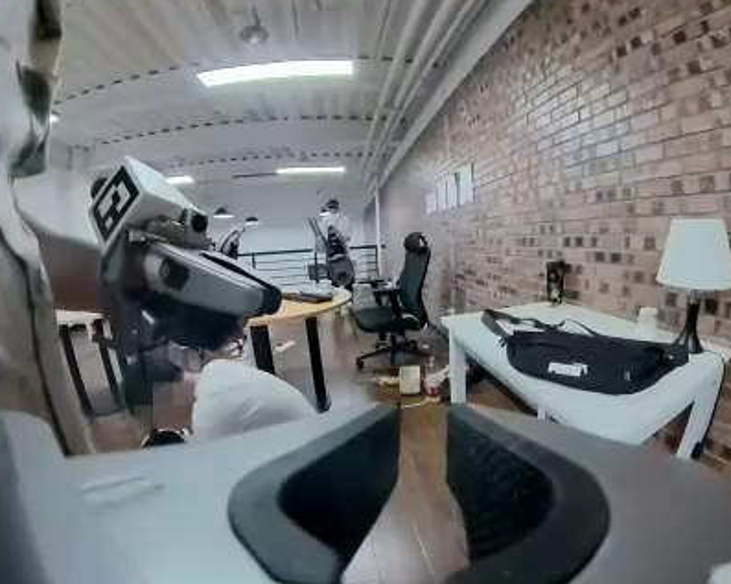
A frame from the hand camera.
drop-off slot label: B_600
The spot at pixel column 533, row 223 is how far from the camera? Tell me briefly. I'd estimate 1.24 m.
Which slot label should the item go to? It should go to slot B_600.
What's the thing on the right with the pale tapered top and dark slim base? A table lamp
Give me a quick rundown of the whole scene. It's an office-like room with a brick wall on the right, strip lights and pipes overhead, and a wood floor with some clutter on it. A white table with a black bag and a lamp stands by the wall, with a black office chair and a round-edged wooden table further back. The gripper's two dark fingers are in the foreground, and another device with a square black-and-white marker is at the left.
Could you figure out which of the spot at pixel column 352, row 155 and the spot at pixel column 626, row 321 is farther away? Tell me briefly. I think the spot at pixel column 352, row 155.
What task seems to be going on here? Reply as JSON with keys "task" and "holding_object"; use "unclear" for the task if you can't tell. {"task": "unclear", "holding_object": false}
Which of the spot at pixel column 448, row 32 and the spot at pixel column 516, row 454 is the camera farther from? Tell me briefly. The spot at pixel column 448, row 32 is more distant.
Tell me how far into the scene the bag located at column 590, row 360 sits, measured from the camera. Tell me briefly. 0.48 m or so.
